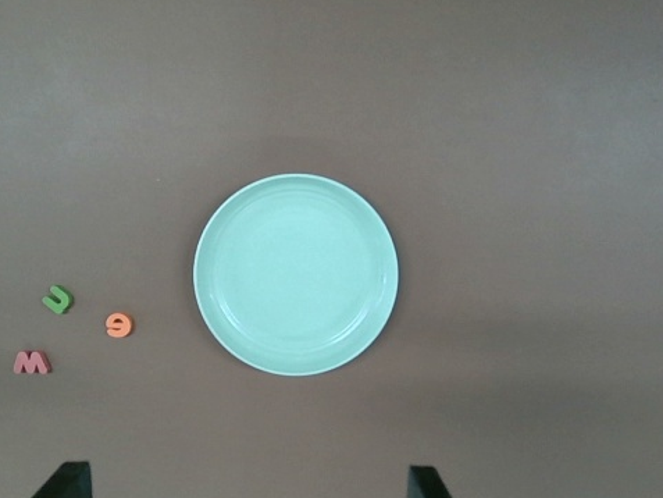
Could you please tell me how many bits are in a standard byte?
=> Eight bits
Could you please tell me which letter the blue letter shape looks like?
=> None of the letter shapes is blue; they are green, orange and pinkish red.
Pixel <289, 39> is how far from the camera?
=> ~52.2cm
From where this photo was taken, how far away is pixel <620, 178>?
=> ~55.6cm
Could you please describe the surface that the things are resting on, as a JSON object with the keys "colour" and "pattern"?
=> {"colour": "greyish brown", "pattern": "plain"}
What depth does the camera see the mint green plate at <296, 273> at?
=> ~54.1cm
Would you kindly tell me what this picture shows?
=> The picture shows a round mint green plate on a plain greyish-brown surface, with three small colourful letter shapes to its left and two dark gripper tips at the bottom edge.
